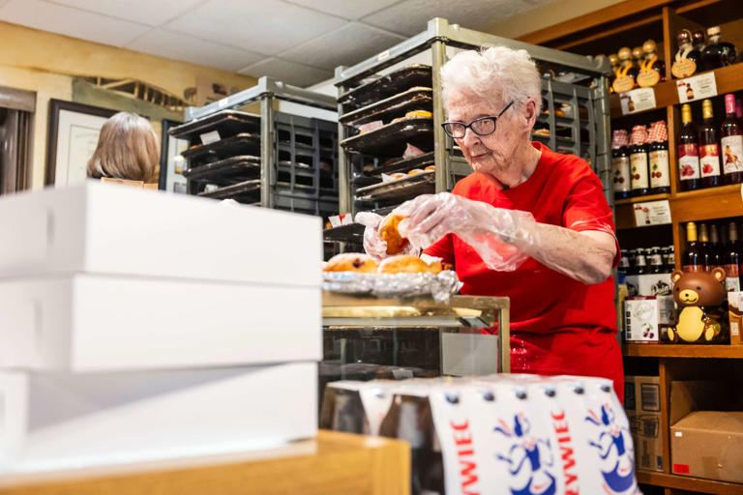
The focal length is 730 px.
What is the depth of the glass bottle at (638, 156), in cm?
337.5
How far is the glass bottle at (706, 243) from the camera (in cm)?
323.2
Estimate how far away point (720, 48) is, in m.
3.23
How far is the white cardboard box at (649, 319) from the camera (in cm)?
313.5
